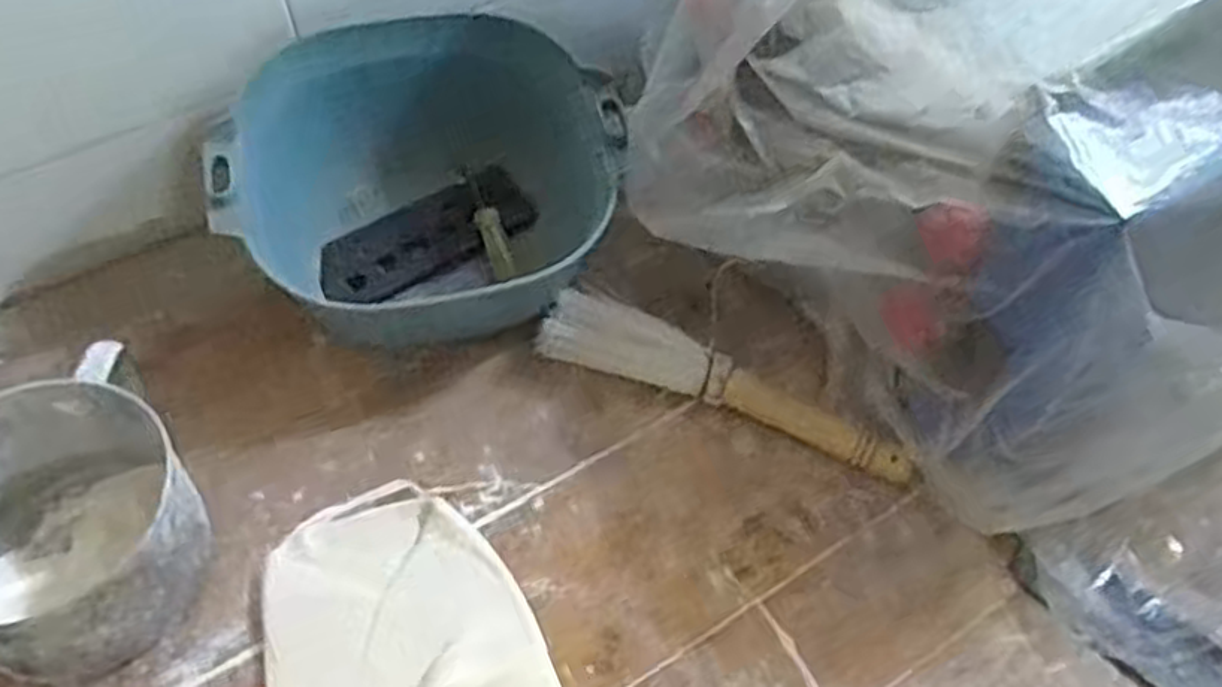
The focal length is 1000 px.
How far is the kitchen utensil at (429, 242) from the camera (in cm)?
73.1
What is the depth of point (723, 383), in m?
0.637
